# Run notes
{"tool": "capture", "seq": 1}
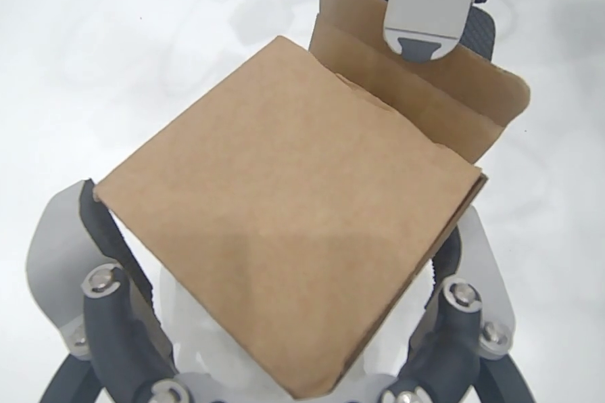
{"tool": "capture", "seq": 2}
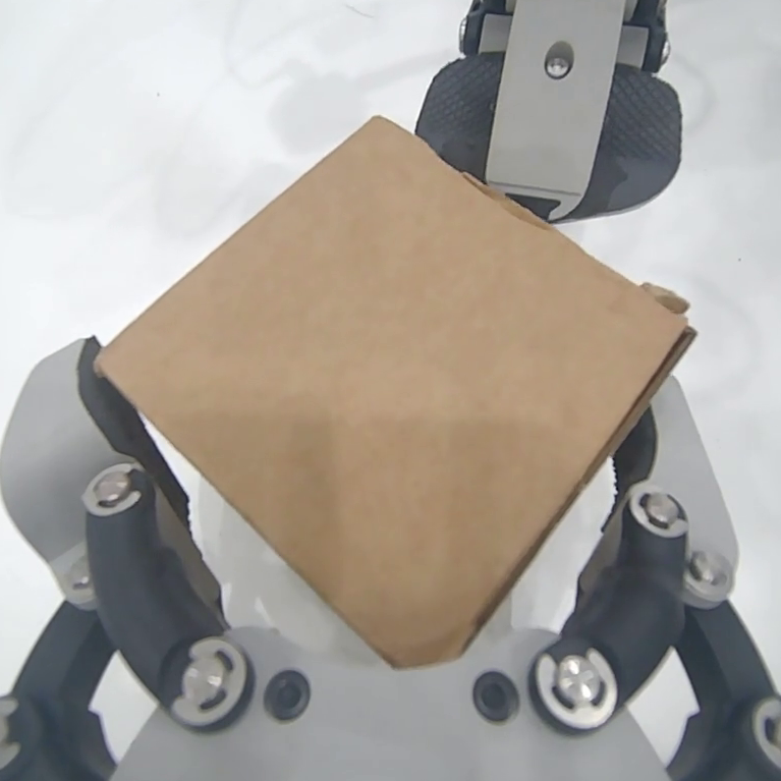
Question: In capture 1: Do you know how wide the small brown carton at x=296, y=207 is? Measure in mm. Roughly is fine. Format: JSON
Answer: {"answer_mm": 99}

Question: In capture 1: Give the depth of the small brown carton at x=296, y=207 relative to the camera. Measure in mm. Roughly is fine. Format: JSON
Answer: {"answer_mm": 88}

